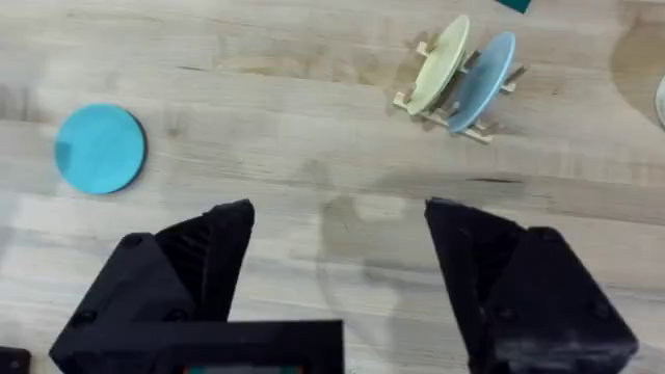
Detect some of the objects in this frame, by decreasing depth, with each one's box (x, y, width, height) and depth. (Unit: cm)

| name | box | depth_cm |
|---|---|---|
| light blue plate | [55, 104, 92, 90] | 48.3 |
| light blue plate | [448, 32, 67, 100] | 40.3 |
| yellow plate | [406, 15, 64, 100] | 40.2 |

